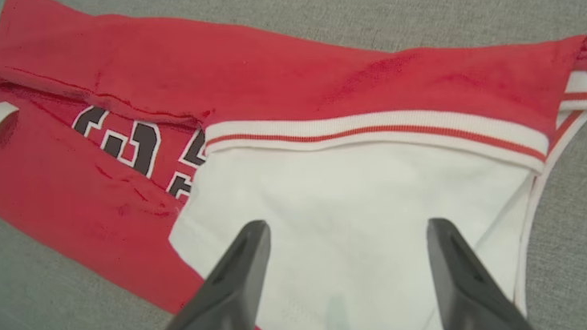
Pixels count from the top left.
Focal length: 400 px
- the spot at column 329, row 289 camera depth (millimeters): 169
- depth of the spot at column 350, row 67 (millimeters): 205
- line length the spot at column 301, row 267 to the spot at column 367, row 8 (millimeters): 158
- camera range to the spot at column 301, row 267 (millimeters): 175
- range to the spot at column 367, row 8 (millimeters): 239
